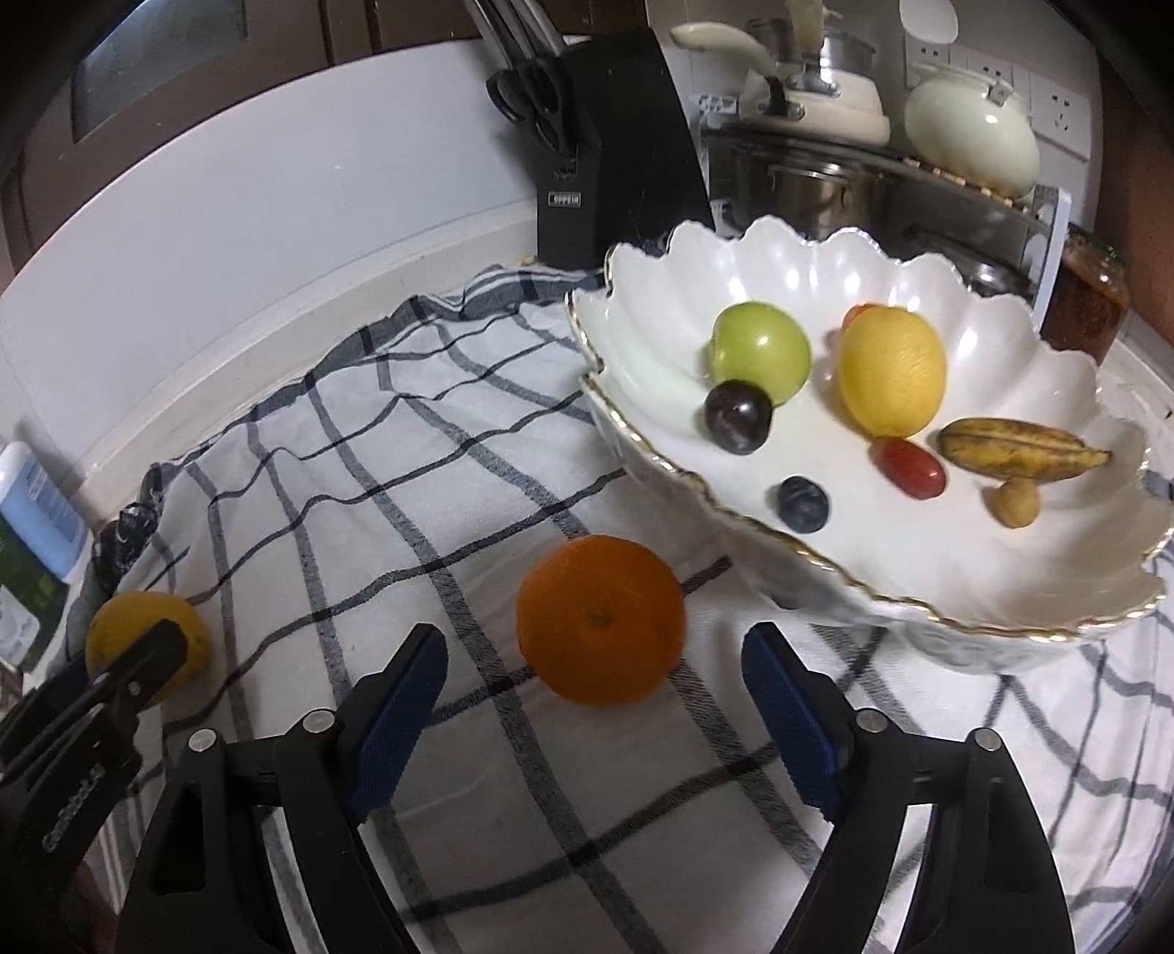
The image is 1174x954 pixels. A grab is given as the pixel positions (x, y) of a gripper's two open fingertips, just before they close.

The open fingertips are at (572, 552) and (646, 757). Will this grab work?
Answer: Yes

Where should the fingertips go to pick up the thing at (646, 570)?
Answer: [[493, 661], [714, 620]]

